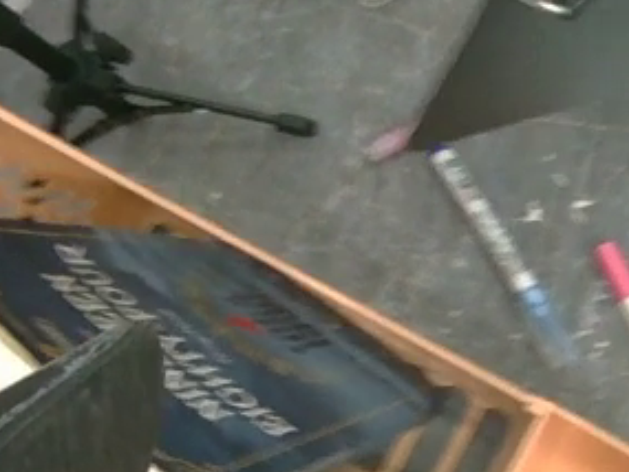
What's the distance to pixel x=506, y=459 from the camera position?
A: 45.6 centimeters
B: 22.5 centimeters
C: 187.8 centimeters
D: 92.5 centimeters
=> A
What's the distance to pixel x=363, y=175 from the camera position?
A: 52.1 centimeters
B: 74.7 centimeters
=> A
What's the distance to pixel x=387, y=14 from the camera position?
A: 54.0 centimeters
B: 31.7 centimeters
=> A
